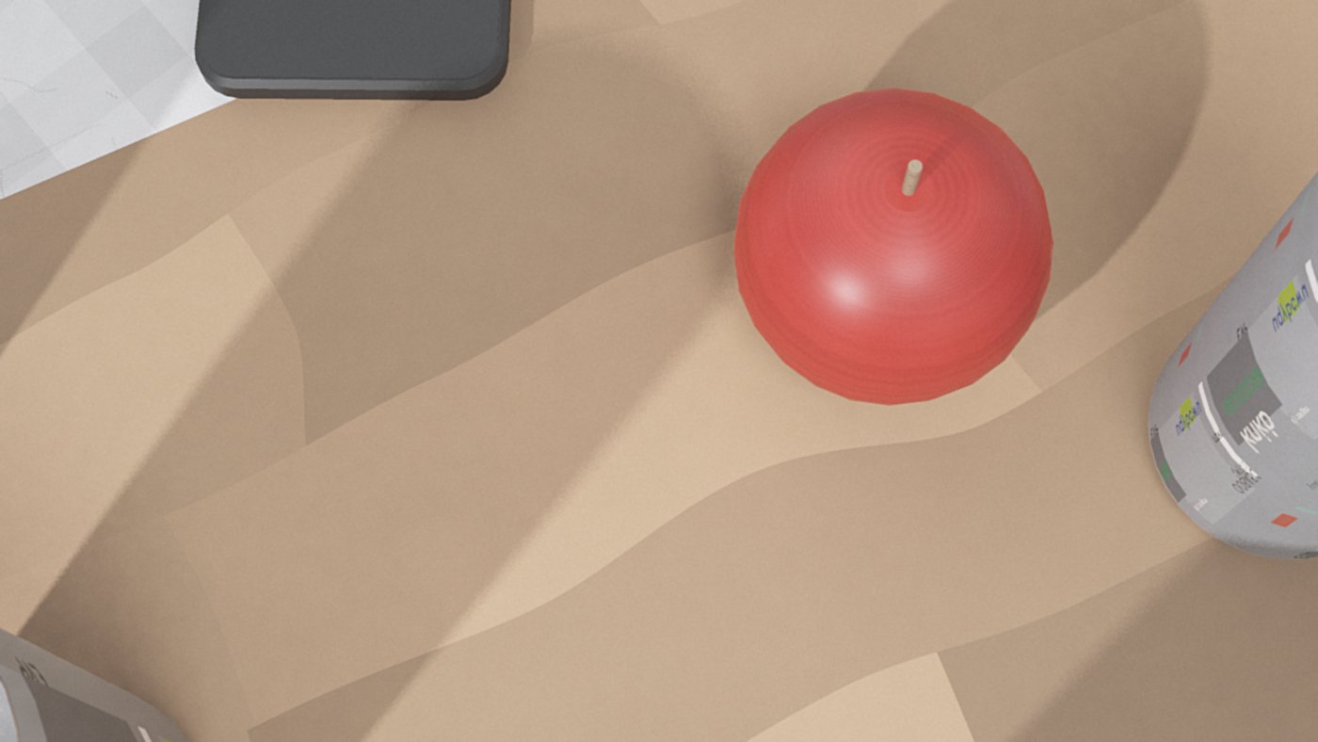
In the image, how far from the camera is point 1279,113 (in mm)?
407

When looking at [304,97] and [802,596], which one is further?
[304,97]

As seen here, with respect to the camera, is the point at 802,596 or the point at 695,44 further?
the point at 695,44

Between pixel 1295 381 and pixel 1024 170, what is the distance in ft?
0.24

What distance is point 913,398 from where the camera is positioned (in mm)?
359

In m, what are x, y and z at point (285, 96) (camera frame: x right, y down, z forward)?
(-0.082, -0.060, 0.408)

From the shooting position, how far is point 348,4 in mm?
408

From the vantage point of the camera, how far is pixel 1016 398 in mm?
387

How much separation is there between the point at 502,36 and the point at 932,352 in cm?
12.6

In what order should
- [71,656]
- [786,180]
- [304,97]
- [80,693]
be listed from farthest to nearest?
1. [304,97]
2. [71,656]
3. [786,180]
4. [80,693]

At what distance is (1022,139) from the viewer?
406 millimetres

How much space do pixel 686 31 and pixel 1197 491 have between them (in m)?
0.15

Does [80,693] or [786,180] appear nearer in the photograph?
[80,693]

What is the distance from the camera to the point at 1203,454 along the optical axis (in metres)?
0.35

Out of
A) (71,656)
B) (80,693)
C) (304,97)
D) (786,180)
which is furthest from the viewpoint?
(304,97)

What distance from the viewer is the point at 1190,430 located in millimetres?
352

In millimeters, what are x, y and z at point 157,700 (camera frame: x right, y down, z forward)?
(-100, 66, 370)

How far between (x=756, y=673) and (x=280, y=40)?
17.2cm

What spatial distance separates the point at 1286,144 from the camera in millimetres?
404

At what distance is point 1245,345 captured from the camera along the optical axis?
315 mm

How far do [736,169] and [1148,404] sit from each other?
10.1 cm

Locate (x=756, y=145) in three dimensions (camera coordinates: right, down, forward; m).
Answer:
(0.021, -0.049, 0.406)

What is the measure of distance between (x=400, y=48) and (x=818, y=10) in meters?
0.09
